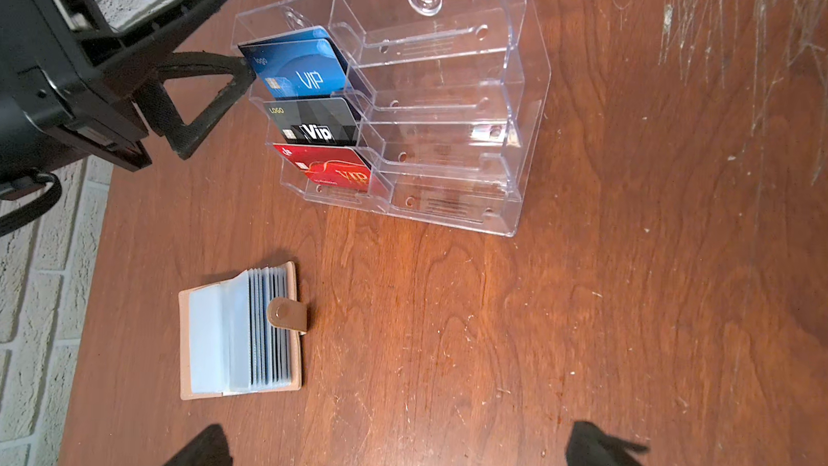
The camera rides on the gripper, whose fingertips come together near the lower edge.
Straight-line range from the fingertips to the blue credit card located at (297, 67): 21.0 cm.
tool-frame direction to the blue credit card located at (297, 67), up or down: Up.
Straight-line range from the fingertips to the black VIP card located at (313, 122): 20.5 cm.
